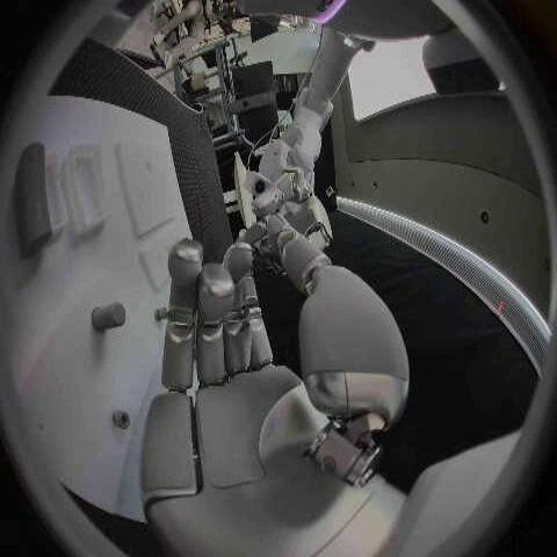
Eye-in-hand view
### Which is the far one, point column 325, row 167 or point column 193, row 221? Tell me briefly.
Point column 325, row 167 is the more distant one.

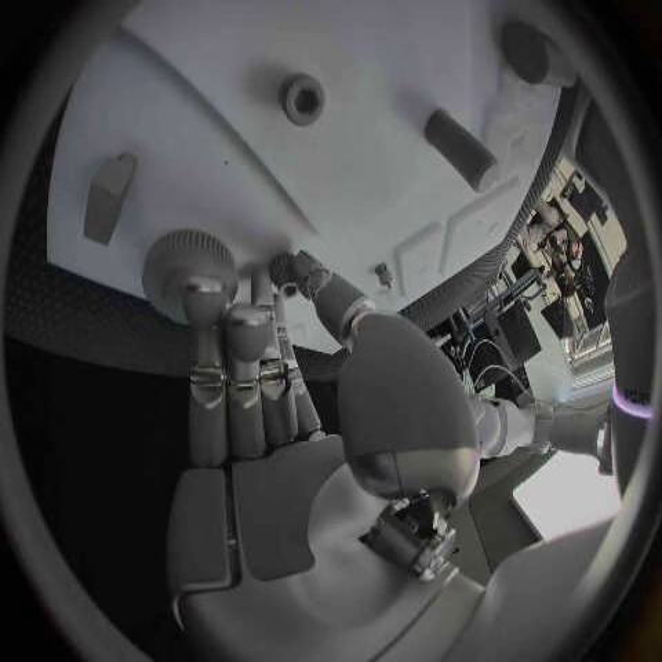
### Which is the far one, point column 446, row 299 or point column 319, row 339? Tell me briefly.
Point column 446, row 299 is the more distant one.

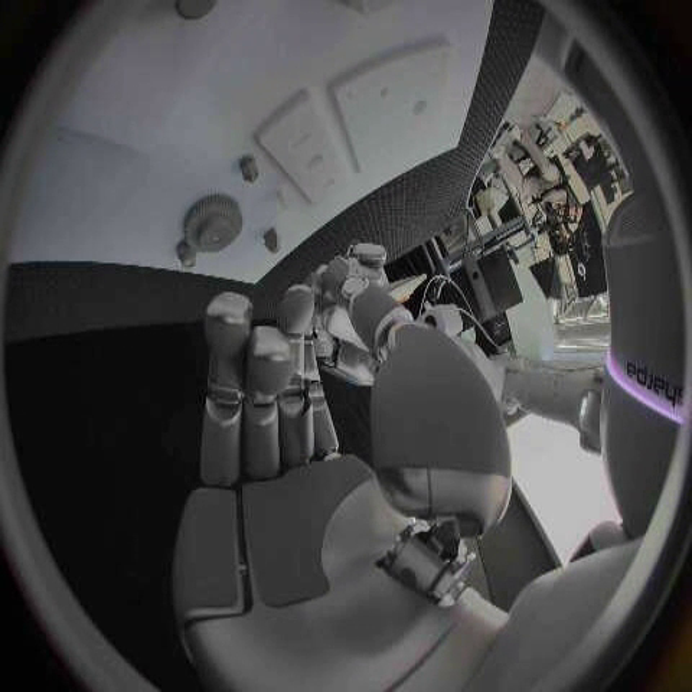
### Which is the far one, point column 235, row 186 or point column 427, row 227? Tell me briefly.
Point column 427, row 227 is the more distant one.

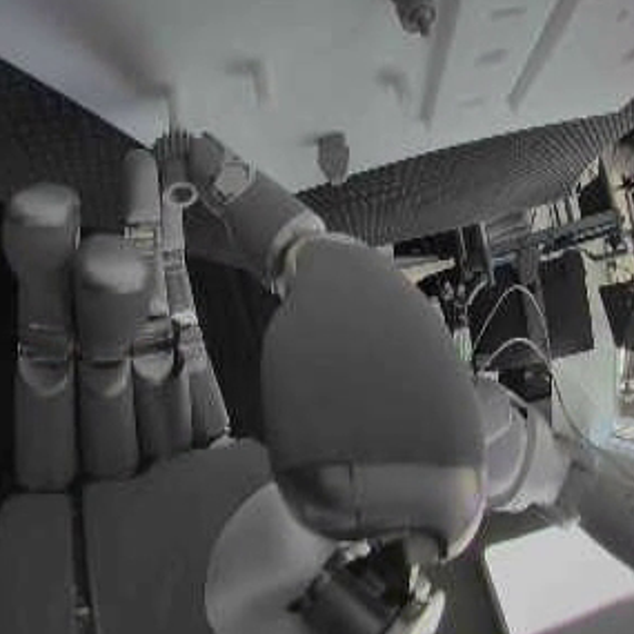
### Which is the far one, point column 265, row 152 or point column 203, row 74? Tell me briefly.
Point column 265, row 152 is the more distant one.

